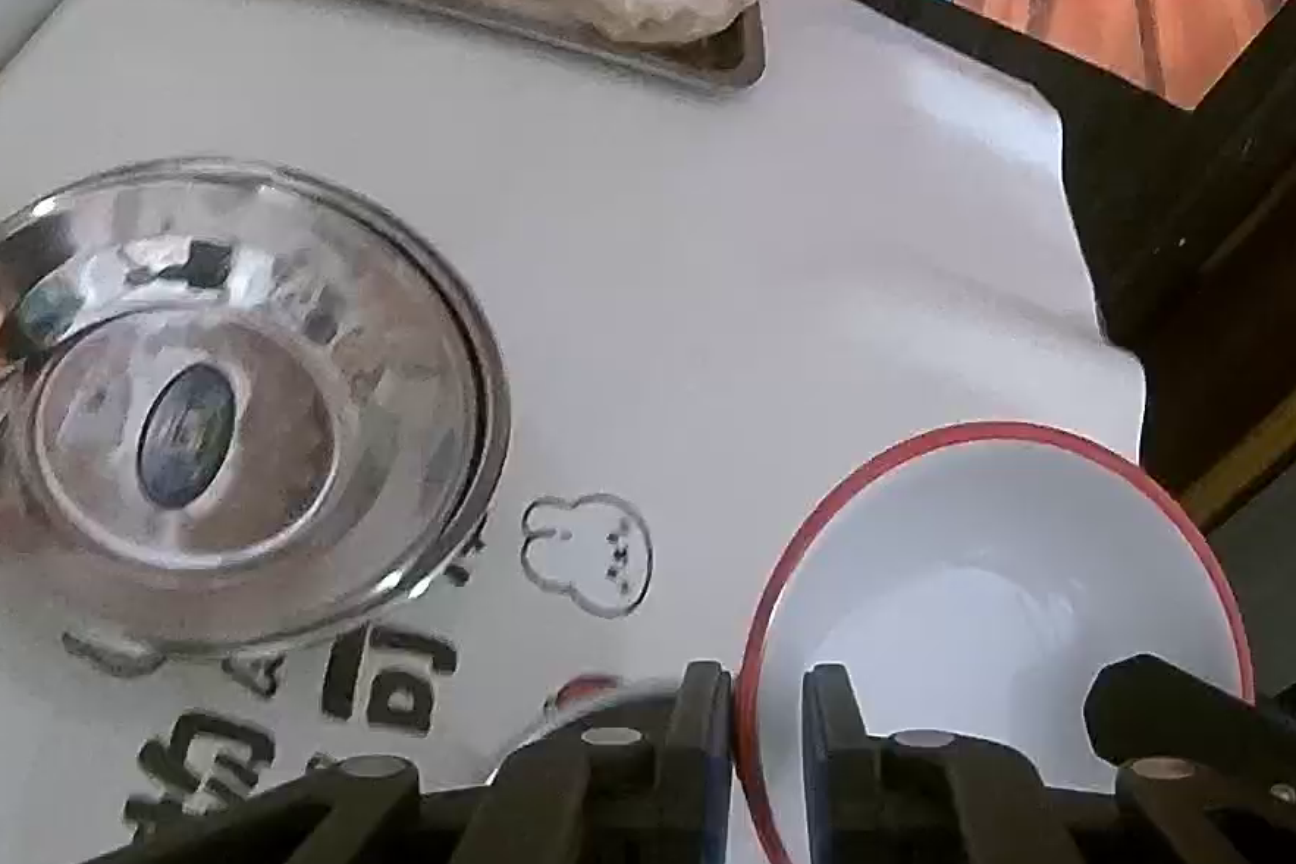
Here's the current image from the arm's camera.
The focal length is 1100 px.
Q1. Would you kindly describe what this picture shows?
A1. A black gripper is held over a white surface with printed characters and a cartoon drawing, near a red-rimmed white bowl, a shiny round metal object and part of a tray.

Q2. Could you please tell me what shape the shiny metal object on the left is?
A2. It is round, with an oval-looking dark piece at its centre.

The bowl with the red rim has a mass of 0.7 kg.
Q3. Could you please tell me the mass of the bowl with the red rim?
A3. 0.7 kg

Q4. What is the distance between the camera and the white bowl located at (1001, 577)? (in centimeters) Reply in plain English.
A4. Roughly 17.8cm.

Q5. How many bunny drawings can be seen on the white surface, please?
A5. One bunny drawing

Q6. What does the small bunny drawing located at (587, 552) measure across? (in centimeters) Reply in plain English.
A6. Something like 4.0cm.

